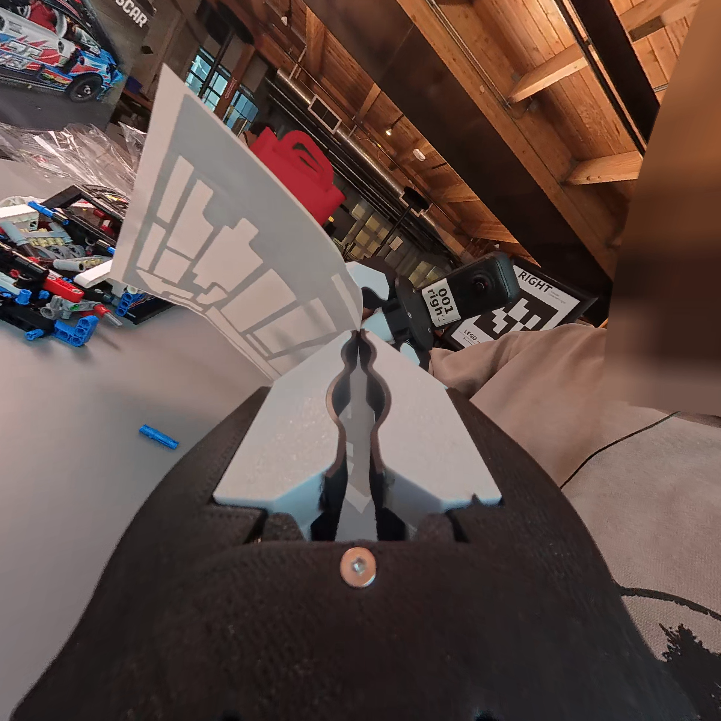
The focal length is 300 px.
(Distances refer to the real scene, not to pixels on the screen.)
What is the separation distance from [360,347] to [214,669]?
10.0 centimetres

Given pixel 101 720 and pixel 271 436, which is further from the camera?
pixel 271 436

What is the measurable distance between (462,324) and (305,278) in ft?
2.745

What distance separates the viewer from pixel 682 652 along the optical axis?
17.5cm

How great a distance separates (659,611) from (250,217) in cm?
32.3

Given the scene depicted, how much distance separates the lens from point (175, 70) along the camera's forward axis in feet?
15.889

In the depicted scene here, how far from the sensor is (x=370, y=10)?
295.2 centimetres

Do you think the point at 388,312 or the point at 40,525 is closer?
the point at 40,525

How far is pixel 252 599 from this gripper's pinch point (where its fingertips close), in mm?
119

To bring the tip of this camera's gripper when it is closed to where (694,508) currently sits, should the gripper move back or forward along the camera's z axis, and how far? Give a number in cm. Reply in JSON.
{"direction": "forward", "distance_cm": 5.4}

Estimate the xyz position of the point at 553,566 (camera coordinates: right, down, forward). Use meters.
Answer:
(0.034, 0.037, 0.054)

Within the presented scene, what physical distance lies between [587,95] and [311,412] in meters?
4.571

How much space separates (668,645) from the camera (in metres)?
0.179

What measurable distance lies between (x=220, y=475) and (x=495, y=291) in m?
0.239

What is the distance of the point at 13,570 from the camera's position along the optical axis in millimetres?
114

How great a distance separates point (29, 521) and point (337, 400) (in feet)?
0.477

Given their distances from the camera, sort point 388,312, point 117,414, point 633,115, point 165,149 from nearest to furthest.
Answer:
point 165,149
point 117,414
point 388,312
point 633,115

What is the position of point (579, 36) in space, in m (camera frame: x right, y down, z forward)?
(1.545, -2.286, 2.132)

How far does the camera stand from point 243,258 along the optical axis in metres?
0.148

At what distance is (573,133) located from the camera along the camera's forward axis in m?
3.505

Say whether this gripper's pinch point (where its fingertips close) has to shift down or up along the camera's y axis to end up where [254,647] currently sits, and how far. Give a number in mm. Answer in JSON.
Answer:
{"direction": "down", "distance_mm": 54}

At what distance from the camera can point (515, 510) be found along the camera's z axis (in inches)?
2.47

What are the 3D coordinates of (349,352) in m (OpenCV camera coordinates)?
(-0.004, -0.003, 0.121)

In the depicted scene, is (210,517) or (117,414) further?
(117,414)

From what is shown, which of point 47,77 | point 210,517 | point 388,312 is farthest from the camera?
point 47,77

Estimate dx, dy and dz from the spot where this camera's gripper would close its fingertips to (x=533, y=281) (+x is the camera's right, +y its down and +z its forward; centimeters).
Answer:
(46.9, -19.9, 66.6)

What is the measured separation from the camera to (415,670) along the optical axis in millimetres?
40
